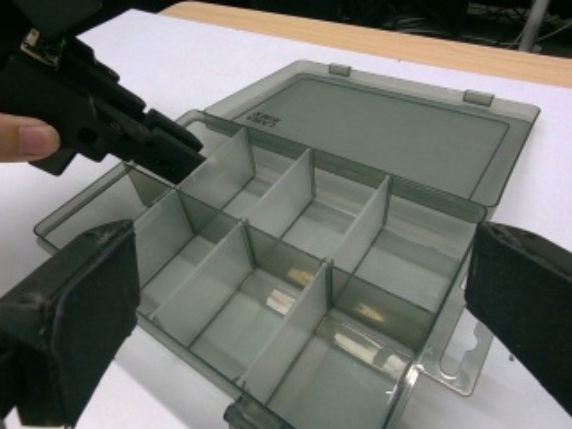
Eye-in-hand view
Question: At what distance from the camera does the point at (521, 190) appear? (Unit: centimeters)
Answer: I'd estimate 24.3 cm.

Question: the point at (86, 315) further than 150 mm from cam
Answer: no

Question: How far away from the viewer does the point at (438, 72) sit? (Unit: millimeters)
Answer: It's roughly 344 mm from the lens.

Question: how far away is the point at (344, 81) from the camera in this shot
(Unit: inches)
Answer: It's 13.6 in away.

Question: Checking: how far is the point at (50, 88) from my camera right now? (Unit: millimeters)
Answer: The camera is 157 mm from the point at (50, 88).

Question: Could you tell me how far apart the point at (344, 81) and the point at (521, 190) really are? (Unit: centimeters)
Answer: The distance is about 17.1 cm.

